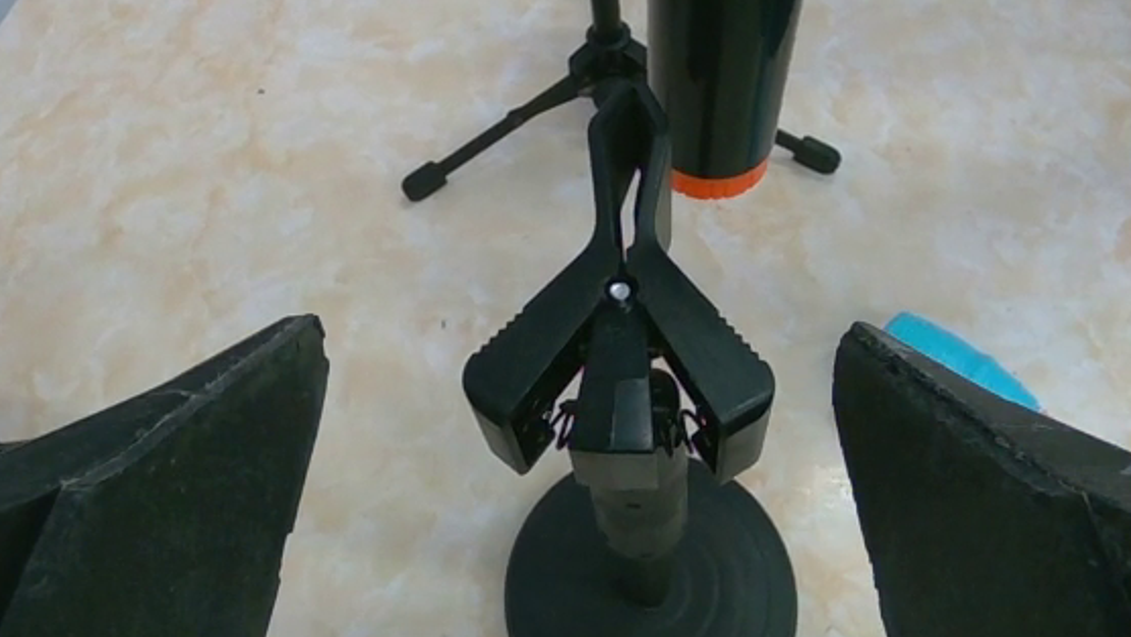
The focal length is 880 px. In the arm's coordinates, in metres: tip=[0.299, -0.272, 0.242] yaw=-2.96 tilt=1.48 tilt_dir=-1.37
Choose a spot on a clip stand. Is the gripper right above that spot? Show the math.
Clip stand: at (647, 566)
Spot straight below the gripper: (569, 346)
Offset right in the image ~ 0.001 m
Offset up in the image ~ 0.006 m (as if seen from straight overhead; perspective puts the point's pixel below the landing spot)
Image right, in the arm's axes = (cos(yaw), sin(yaw)) = (cos(-2.96), sin(-2.96)) = (-0.984, -0.181)
Image up, in the arm's axes = (-sin(yaw), cos(yaw)) = (0.181, -0.984)
Move = offset right * image right + offset up * image up = 0.001 * (-0.984, -0.181) + 0.006 * (0.181, -0.984) = (0.000, -0.006) m
Goal = tip + move = (0.299, -0.272) + (0.000, -0.006) = (0.299, -0.278) m
Length of the move = sqrt(0.000**2 + (-0.006)**2) = 0.006 m
Lined up (within 0.02 m)? 0.006 < 0.02, so yes
